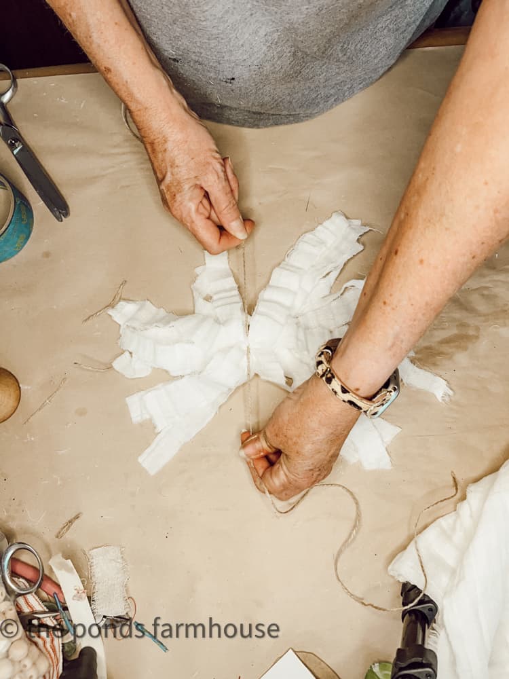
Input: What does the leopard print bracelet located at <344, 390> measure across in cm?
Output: 6.3
